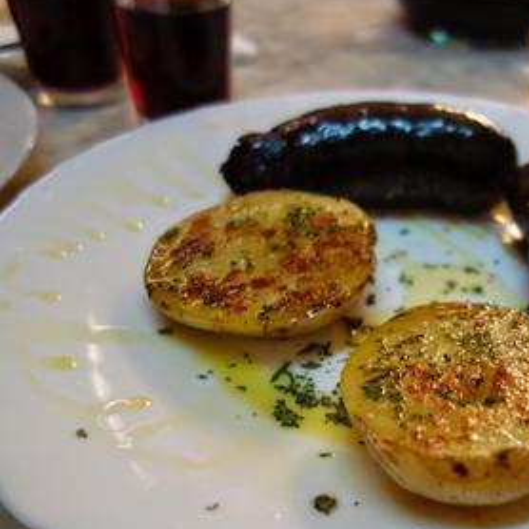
distance from camera to the grilled potato slice @ x=472, y=402? Measure in cm. No need to be exact. -> 34
Distance of the spot at pixel x=419, y=145 from the lens? Measure in cm. No need to be exact. -> 44
Between the dark grilled sausage @ x=381, y=155 and the spot at pixel x=326, y=295, how far is it? Measure in cm. No need to be exact. -> 7
Estimate how far the grilled potato slice @ x=472, y=402 lies from the spot at pixel x=419, y=145 in the physical scene. Measure in cm. No need to be exact. -> 13
How far are the spot at pixel x=457, y=274 and the spot at pixel x=320, y=351 from each other? Measure in cm. No need to be exact. -> 6
Is the spot at pixel x=320, y=351 at less than 17 centimetres from the camera? Answer yes or no. -> No.
